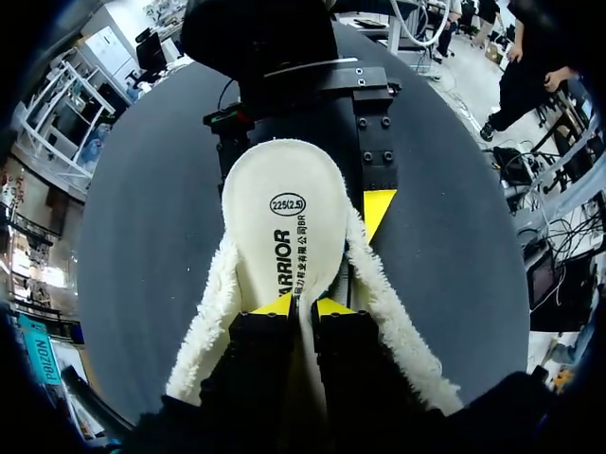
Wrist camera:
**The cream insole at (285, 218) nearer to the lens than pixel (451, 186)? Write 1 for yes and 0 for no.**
1

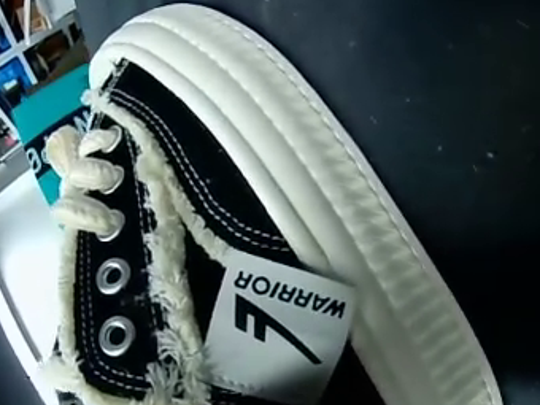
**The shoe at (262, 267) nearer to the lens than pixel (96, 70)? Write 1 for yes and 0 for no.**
1

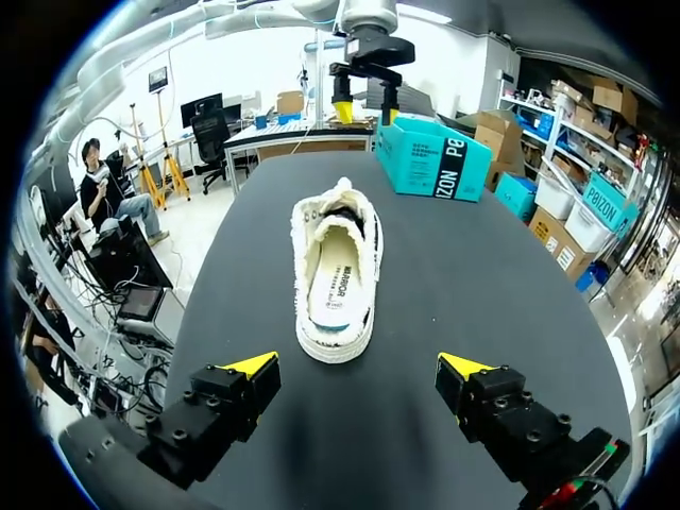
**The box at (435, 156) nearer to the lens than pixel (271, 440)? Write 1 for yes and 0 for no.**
0

